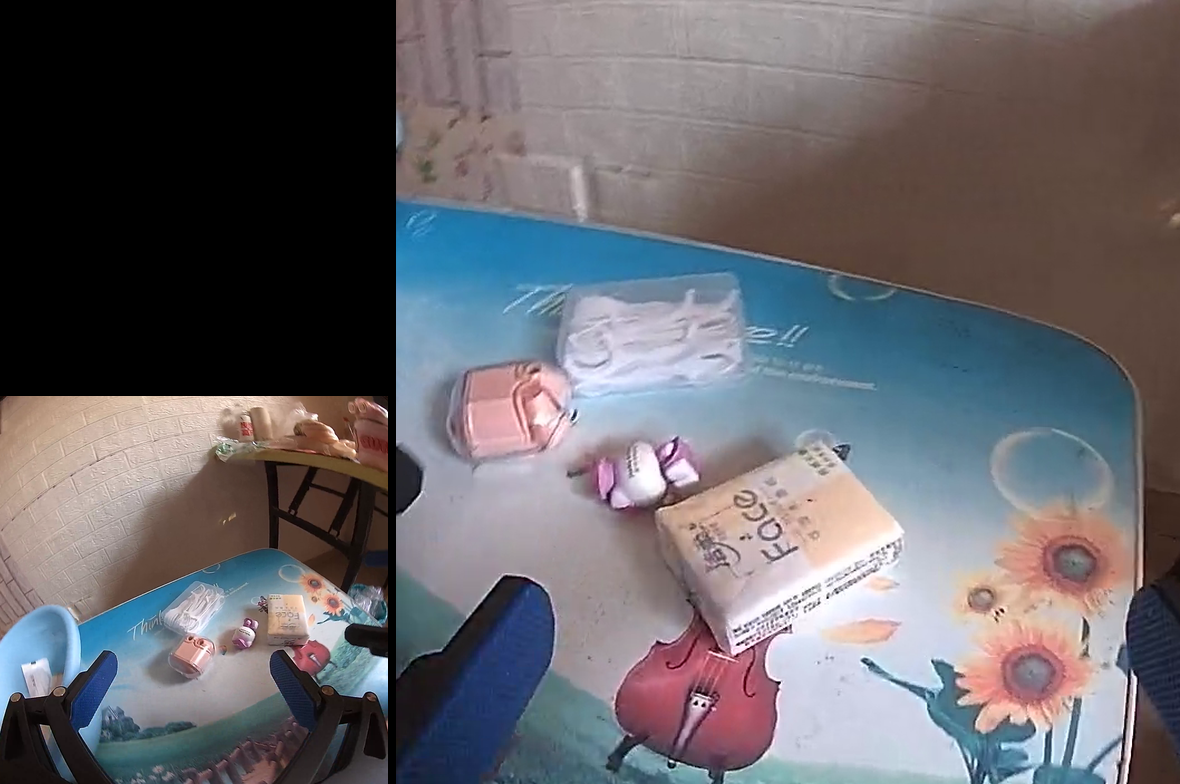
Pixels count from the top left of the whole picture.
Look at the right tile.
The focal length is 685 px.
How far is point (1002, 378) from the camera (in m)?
0.298
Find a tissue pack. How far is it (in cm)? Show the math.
Position in the image: (783, 546)
Edge pixels: (684, 586), (879, 503)
Size in the image = sqrt((879 - 684)^2 + (586 - 503)^2) = 212 px
Physical size: about 6.5 cm
Distance from the camera = focal length * physical size / size in the image = 685 * 6.5 / 212 = 21.0 cm
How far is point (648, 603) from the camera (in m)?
0.201
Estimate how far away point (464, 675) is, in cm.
7.6
